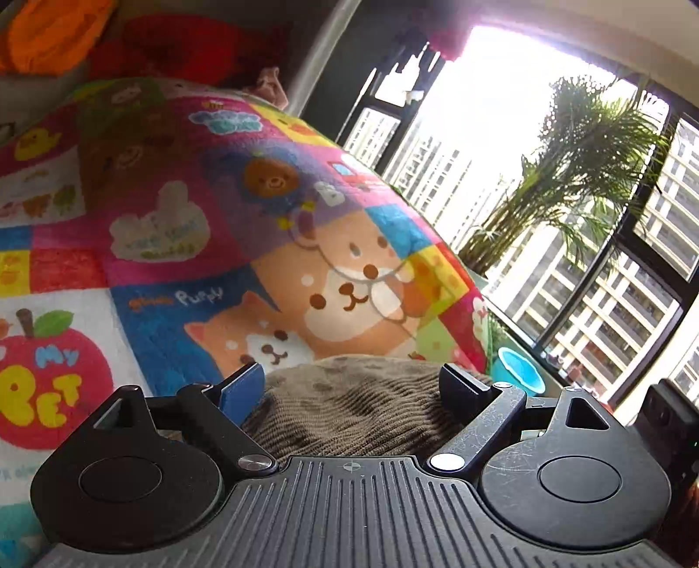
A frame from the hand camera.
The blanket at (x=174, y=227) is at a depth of 397 millimeters.
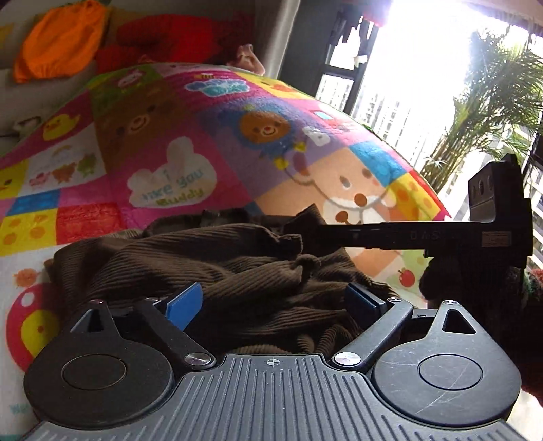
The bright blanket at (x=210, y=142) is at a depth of 393 millimeters.
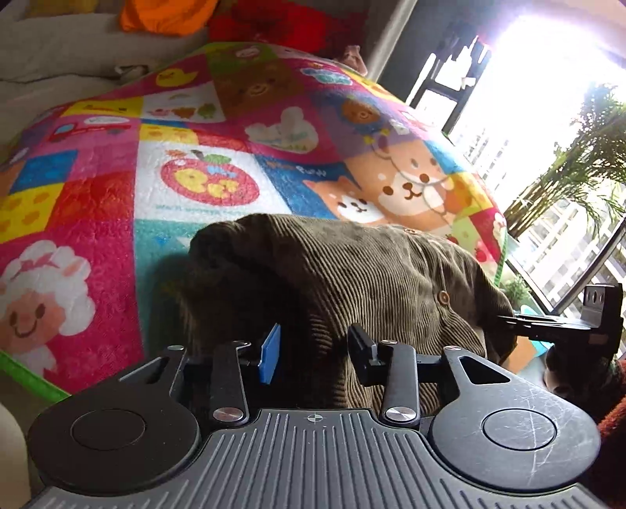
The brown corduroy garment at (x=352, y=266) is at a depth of 138 millimeters.
